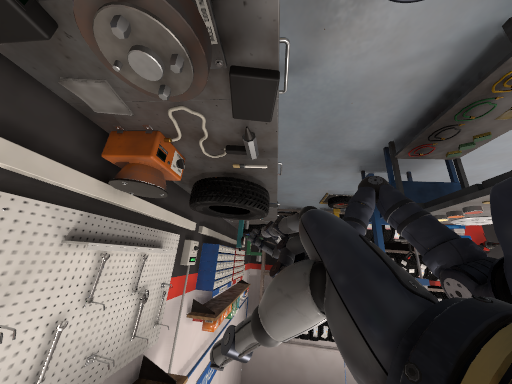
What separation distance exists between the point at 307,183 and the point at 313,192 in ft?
1.604

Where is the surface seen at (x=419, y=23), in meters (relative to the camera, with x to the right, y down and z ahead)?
(0.902, -0.930, 1.022)

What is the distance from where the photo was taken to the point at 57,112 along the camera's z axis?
0.581 metres

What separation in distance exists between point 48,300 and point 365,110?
2.174m

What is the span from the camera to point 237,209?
1389 millimetres

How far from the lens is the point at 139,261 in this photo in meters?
0.917

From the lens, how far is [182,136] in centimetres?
72.6

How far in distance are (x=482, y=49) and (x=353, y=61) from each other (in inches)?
28.46

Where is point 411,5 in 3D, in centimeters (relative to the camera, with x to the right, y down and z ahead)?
(80.2, -96.2, 95.5)

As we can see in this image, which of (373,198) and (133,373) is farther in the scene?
(133,373)

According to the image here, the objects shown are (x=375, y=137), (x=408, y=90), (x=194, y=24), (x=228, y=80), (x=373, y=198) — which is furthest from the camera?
(x=375, y=137)

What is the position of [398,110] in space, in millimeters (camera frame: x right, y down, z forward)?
(1228, -702, 1595)

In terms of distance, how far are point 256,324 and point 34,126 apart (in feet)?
2.642

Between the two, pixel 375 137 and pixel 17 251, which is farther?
pixel 375 137

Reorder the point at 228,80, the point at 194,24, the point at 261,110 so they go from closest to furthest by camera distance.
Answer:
the point at 194,24, the point at 228,80, the point at 261,110

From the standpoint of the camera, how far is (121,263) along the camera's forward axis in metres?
0.811

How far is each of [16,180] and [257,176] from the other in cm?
84.5

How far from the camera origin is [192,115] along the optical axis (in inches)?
24.01

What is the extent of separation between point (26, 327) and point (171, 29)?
82.7cm

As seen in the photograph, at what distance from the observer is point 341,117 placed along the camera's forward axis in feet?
5.653

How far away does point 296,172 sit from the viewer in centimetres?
287.8

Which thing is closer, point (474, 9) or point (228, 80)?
point (228, 80)

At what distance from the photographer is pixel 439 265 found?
41.7 centimetres
